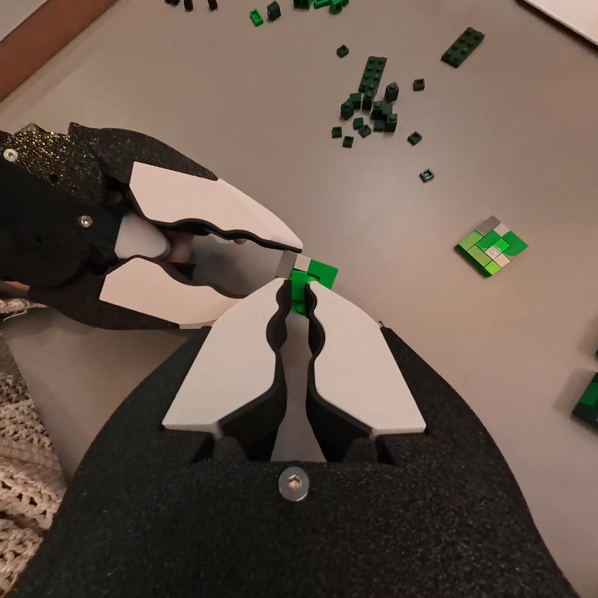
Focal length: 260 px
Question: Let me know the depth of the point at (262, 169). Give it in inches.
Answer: 9.2 in.

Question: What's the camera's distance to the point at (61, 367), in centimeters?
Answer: 23.3 cm.

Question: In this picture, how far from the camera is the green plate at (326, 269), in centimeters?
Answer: 14.5 cm.

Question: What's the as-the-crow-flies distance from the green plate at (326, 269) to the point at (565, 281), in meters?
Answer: 0.174 m.

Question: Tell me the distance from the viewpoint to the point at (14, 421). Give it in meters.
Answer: 0.201 m.

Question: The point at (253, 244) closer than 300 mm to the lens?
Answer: Yes.

